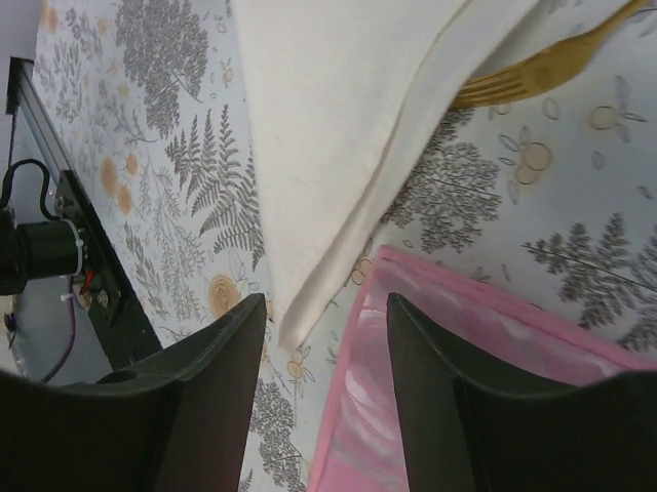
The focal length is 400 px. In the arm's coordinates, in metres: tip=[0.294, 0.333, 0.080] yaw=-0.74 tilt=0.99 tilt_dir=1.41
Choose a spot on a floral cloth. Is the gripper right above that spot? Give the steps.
Floral cloth: at (528, 195)
Where the gripper would land: (386, 286)
Gap right in the image: about 0.052 m
Gap up in the image: about 0.039 m
Image right, in the arm's axes = (cos(yaw), sin(yaw)) = (cos(-0.74), sin(-0.74)) = (0.738, -0.674)
Image up, in the arm's axes = (-sin(yaw), cos(yaw)) = (0.674, 0.738)
Move = gap right * image right + gap up * image up = 0.052 * (0.738, -0.674) + 0.039 * (0.674, 0.738) = (0.065, -0.006) m
Goal = tip + move = (0.294, 0.333) + (0.065, -0.006) = (0.359, 0.327) m
Length of the move = sqrt(0.065^2 + (-0.006)^2) = 0.065 m
Lined up (within 0.02 m)? 0.065 >= 0.02, so no
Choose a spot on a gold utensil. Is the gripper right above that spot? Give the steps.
Gold utensil: at (559, 62)
Where the gripper would land: (386, 286)
Gap right in the image: about 0.062 m
Gap up in the image: about 0.088 m
Image right, in the arm's axes = (cos(yaw), sin(yaw)) = (cos(-0.74), sin(-0.74)) = (0.738, -0.674)
Image up, in the arm's axes = (-sin(yaw), cos(yaw)) = (0.674, 0.738)
Move = gap right * image right + gap up * image up = 0.062 * (0.738, -0.674) + 0.088 * (0.674, 0.738) = (0.105, 0.023) m
Goal = tip + move = (0.294, 0.333) + (0.105, 0.023) = (0.399, 0.356) m
Length of the move = sqrt(0.105^2 + 0.023^2) = 0.107 m
Lined up (within 0.02 m)? 0.107 >= 0.02, so no
